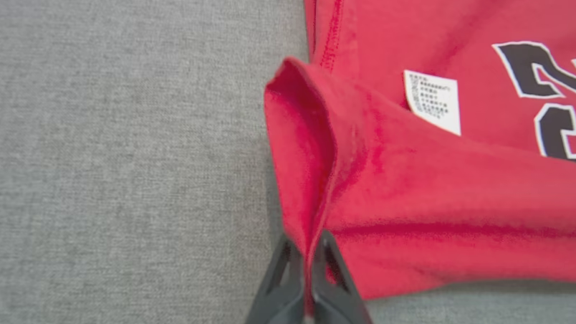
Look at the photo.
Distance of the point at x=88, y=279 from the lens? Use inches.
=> about 4.7 inches
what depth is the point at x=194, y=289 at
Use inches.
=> about 4.7 inches
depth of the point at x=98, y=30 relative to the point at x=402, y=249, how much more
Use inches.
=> about 2.2 inches
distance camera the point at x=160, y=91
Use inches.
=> about 6.3 inches
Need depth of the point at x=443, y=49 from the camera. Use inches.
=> about 7.7 inches
